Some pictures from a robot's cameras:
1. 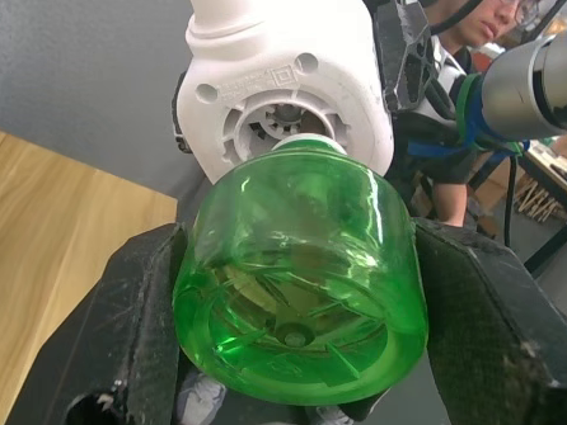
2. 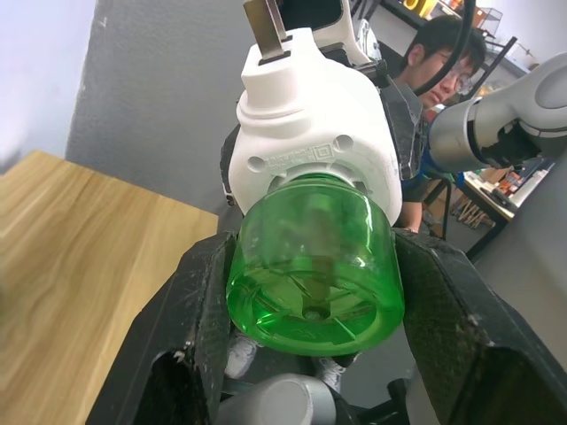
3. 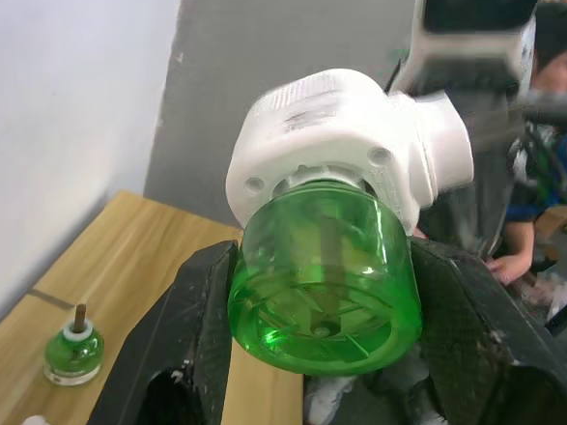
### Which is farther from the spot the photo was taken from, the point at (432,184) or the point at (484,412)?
the point at (432,184)

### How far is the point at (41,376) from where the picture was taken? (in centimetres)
around 31.4 centimeters

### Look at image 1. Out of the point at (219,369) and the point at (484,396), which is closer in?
the point at (484,396)

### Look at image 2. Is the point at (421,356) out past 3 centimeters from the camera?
yes

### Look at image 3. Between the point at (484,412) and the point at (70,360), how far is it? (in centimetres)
around 33.9 centimeters

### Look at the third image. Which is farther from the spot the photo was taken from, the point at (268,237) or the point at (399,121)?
the point at (399,121)

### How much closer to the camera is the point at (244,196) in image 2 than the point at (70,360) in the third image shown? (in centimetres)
20.1 centimeters

